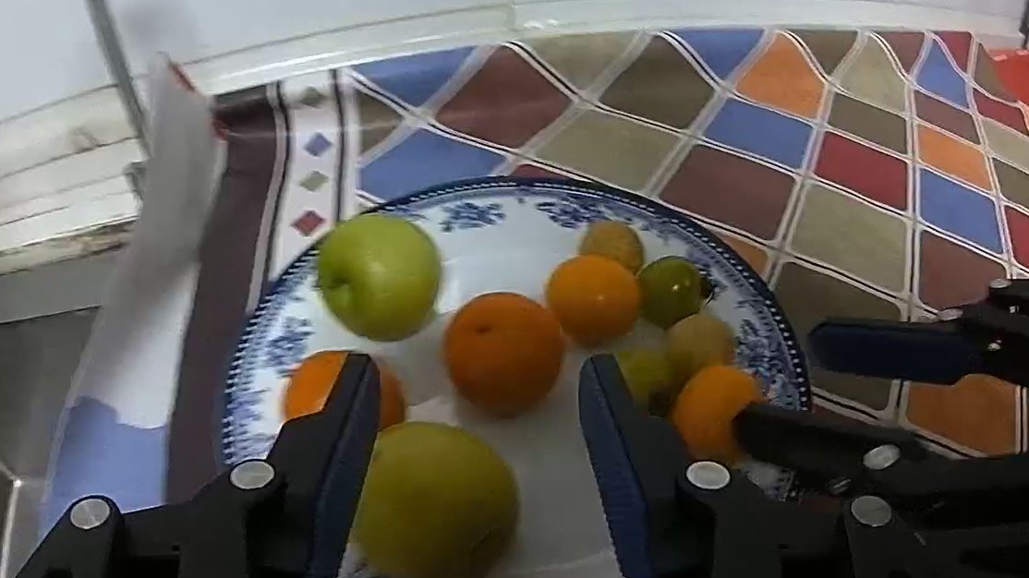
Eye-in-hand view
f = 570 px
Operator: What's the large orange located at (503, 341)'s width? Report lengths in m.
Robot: 0.040 meters
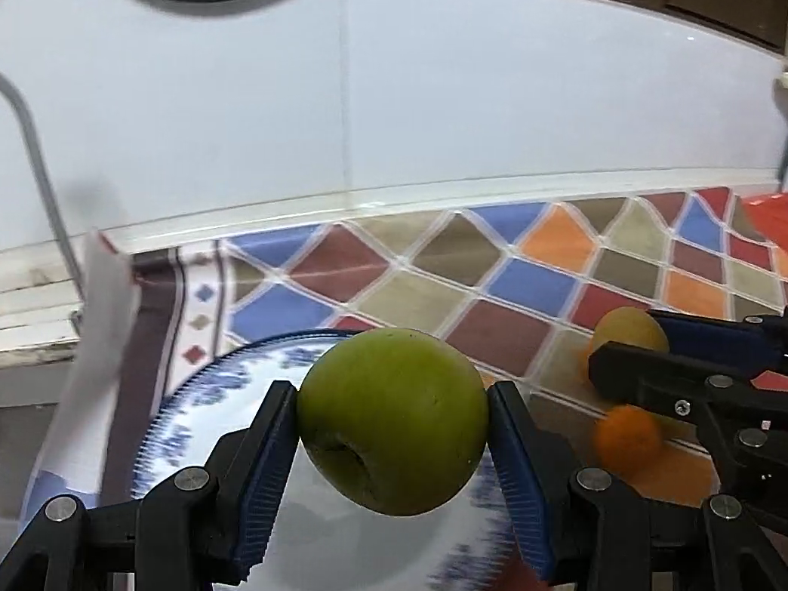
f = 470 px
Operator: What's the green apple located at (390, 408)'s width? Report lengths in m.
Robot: 0.046 meters
